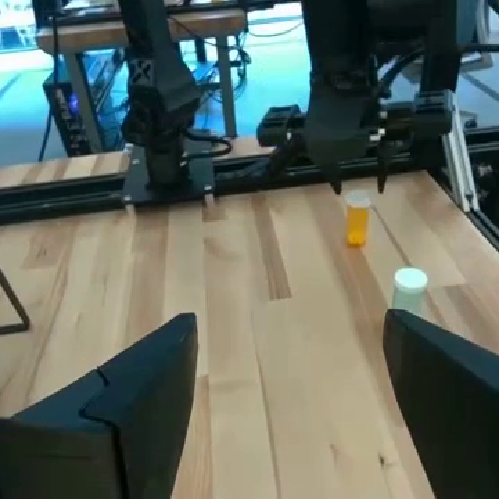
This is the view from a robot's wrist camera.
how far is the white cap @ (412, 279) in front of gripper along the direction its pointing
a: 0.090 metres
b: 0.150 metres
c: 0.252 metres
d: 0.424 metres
c
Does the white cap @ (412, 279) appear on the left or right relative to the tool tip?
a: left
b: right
b
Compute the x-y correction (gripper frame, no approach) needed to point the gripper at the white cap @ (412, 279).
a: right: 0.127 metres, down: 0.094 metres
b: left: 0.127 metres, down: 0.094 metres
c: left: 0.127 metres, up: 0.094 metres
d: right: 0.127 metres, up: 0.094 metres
a
